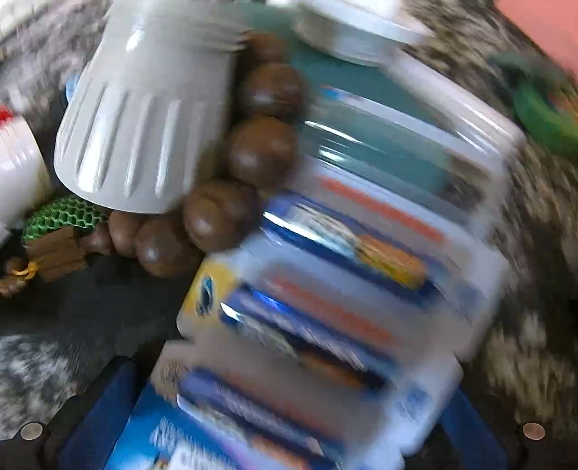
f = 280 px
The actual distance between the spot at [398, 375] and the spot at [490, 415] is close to six centimetres.
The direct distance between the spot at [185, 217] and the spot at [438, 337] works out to eight centimetres.
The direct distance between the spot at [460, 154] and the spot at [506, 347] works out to nine centimetres.
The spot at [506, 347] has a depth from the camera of nine centimetres.
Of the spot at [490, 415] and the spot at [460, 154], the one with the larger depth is the spot at [460, 154].
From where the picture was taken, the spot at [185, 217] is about eight centimetres away.
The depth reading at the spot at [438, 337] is eight centimetres.
